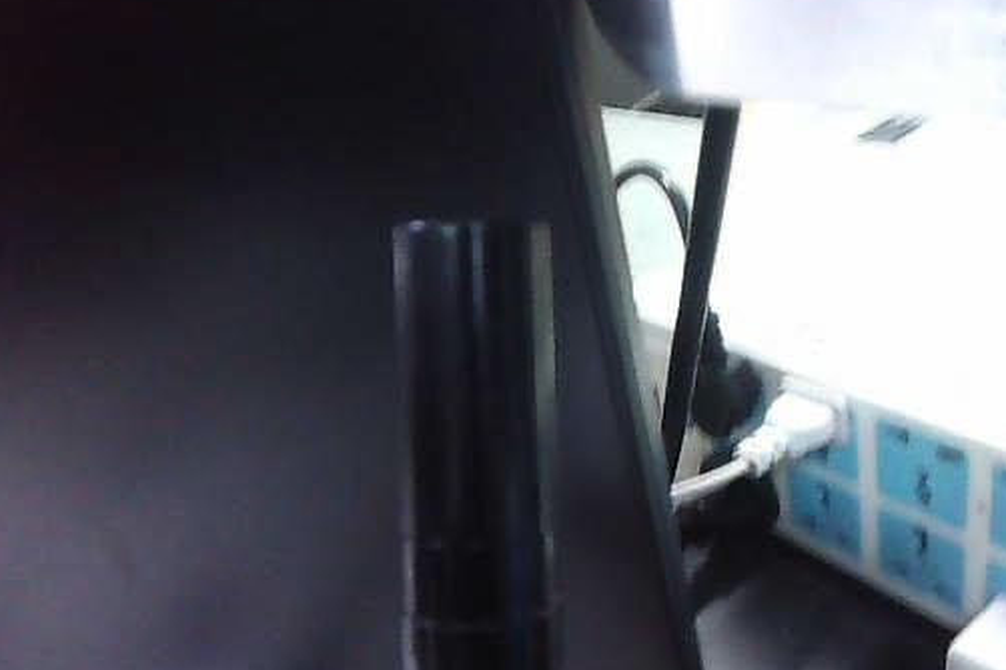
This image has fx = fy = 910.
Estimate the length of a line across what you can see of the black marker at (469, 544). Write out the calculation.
Actual size ≈ 1.4 cm
Endpoints: (405, 546), (549, 542)
Size in pixels = √((549 − 405)² + (546 − 542)²) = 144 px
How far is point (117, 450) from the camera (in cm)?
18.9
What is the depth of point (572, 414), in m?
0.154
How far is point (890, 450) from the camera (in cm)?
31.6
